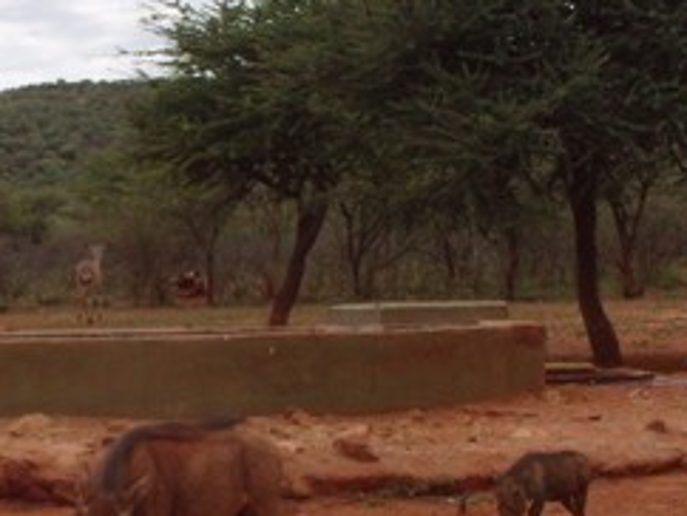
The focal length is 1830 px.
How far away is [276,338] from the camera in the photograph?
46.8ft

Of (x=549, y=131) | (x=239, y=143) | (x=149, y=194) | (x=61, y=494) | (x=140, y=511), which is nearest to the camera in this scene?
(x=140, y=511)

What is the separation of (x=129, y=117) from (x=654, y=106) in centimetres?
895

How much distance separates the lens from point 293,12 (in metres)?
25.1

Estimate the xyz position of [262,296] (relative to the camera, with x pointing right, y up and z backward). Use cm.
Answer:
(-189, -89, -4277)

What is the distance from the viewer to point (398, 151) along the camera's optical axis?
19.9m

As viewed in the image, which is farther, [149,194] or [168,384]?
[149,194]

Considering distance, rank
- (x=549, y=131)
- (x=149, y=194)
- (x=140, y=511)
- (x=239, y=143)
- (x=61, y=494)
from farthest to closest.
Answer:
(x=149, y=194) > (x=239, y=143) > (x=549, y=131) > (x=61, y=494) > (x=140, y=511)

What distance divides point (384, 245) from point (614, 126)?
2388 centimetres

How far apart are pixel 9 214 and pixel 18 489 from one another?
1282 inches

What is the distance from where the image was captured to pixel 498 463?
1275cm

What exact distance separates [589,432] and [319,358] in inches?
84.6

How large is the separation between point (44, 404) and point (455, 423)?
10.4 ft

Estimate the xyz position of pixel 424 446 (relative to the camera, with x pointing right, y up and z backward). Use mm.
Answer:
(583, -1365, -13264)

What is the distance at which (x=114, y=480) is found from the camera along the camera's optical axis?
8051mm

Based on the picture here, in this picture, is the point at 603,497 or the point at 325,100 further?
the point at 325,100

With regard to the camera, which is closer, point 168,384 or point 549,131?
point 168,384

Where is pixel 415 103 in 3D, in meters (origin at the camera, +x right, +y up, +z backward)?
(0.76, 1.65, -19.76)

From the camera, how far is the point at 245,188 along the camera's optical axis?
1019 inches

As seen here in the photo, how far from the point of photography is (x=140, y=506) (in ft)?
26.4

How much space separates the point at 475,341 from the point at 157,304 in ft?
93.0

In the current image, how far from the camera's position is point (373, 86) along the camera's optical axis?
20312mm

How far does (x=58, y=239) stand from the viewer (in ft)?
153
